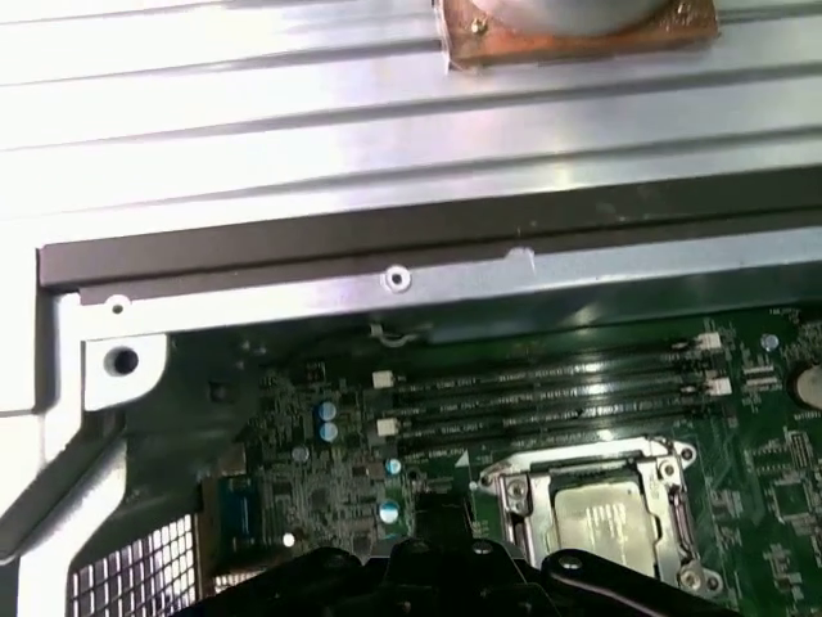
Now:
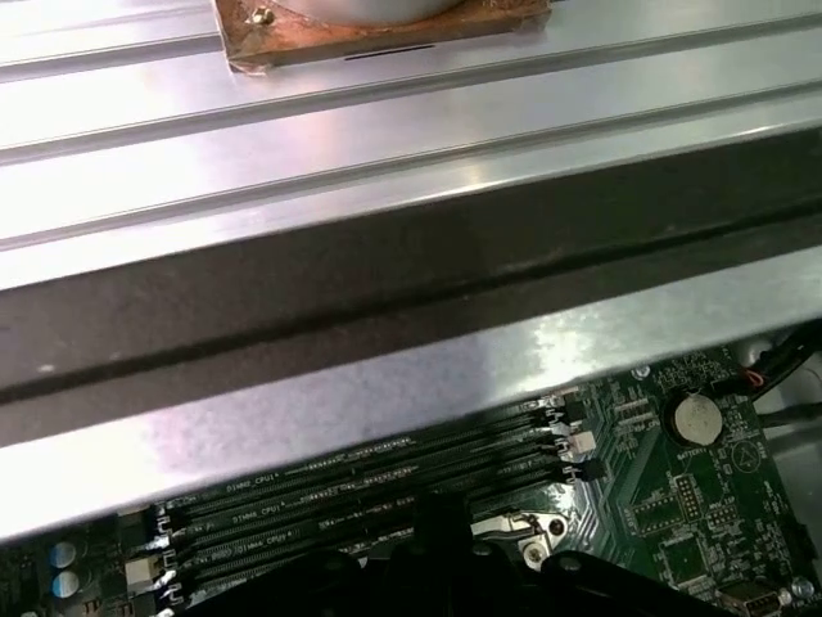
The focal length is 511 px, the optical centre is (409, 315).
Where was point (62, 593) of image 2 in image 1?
[326, 436]
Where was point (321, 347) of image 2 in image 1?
[722, 226]
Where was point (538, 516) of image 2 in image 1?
[674, 442]
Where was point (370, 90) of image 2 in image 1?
[558, 92]
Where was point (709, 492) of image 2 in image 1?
[819, 450]
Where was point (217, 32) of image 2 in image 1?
[440, 37]
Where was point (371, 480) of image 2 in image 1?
[546, 395]
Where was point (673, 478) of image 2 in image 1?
[789, 433]
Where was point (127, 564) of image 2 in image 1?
[379, 422]
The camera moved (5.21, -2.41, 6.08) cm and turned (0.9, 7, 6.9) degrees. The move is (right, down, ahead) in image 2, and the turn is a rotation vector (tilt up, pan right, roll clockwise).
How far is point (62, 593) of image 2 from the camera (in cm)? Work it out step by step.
Match in image 1: (326, 436)
Lens distortion: small
Without the rotation = (326, 436) rotated by (-0.9, -7, -6.9) degrees = (276, 461)
Shift in x = 276 - 62 = 214 px
Pixels from centre = 276 - 409 = -133 px
Depth = (focal length · move right - pixels from centre · move ahead) / shift = (511 · 5.21 - (-133) · 6.08) / 214 = (2662.31 - (-808.64)) / 214 = 3470.95 / 214 = 16.2 cm
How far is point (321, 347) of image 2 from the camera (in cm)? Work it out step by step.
Match in image 1: (722, 226)
Lens distortion: small
Without the rotation = (722, 226) rotated by (-0.9, -7, -6.9) degrees = (630, 209)
Shift in x = 630 - 321 = 309 px
Pixels from centre = 630 - 409 = 221 px
Depth = (focal length · move right - pixels from centre · move ahead) / shift = (511 · 5.21 - 221 · 6.08) / 309 = (2662.31 - 1343.68) / 309 = 1318.63 / 309 = 4.3 cm
